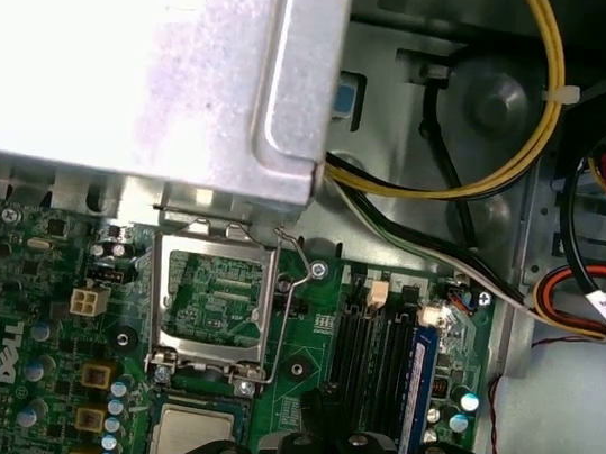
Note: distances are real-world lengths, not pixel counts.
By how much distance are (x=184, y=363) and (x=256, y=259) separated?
57mm

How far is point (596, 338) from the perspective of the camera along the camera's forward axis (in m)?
0.170

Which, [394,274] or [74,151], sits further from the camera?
[394,274]

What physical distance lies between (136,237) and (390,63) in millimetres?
138

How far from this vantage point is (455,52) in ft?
0.678

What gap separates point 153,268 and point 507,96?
0.575 feet

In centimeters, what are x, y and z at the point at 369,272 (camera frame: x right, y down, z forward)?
(2.9, 2.0, 19.3)

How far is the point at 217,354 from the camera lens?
0.182 meters

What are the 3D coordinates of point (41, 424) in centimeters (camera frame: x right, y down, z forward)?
(-11.2, 8.5, 18.5)

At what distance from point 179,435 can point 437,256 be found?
0.132 meters

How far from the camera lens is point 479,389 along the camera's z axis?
0.193 m

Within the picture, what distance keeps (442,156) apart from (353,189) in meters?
0.051

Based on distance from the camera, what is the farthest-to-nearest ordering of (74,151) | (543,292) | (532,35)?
1. (532,35)
2. (543,292)
3. (74,151)

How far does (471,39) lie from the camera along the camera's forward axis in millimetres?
204

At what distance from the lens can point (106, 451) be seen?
18.0 centimetres

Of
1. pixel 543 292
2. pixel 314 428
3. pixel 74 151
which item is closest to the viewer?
pixel 74 151

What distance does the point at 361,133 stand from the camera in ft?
0.672

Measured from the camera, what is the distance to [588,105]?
0.185 m

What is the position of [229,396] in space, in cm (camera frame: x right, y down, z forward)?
(-3.1, 7.2, 18.8)

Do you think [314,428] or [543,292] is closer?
[314,428]

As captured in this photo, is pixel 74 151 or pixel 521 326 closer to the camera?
pixel 74 151

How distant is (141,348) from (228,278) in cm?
4.8

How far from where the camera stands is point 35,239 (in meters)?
0.187
